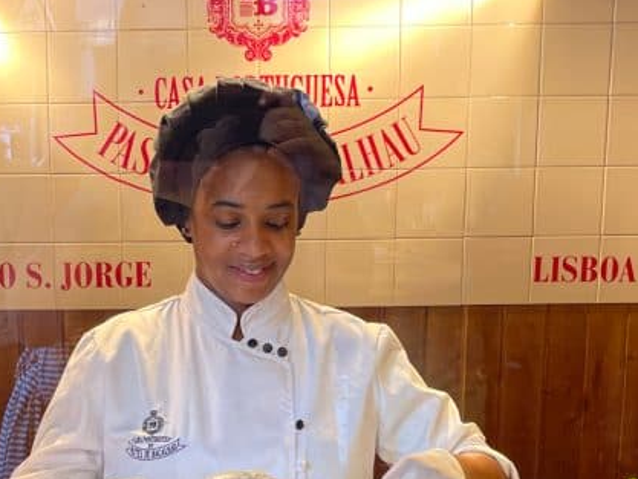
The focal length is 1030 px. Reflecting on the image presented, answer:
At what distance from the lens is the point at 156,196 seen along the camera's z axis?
155cm

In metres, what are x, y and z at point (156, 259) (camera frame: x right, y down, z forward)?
(-0.33, 0.04, 2.06)

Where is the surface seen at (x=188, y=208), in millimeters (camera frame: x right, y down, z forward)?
(-193, -44, 1531)

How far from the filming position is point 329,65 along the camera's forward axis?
2074 millimetres

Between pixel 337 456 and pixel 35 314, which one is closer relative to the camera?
pixel 337 456

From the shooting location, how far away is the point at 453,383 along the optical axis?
83.8 inches

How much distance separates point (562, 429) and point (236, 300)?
0.90m

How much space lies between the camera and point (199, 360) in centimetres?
150

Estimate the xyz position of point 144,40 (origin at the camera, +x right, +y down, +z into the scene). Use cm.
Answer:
(-34, -38, 203)

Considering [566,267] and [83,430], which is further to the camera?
[566,267]

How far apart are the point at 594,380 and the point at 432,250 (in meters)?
0.41

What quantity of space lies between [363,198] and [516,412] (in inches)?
21.0

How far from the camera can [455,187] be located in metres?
2.12

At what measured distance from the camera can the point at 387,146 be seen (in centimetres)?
210

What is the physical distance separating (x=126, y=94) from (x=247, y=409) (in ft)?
2.71

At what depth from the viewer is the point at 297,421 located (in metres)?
1.48

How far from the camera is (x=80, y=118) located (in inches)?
79.8

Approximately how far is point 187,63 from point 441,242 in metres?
0.61

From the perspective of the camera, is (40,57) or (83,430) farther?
(40,57)

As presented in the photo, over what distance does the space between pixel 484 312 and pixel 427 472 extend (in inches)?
38.5

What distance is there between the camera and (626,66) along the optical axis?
6.84ft
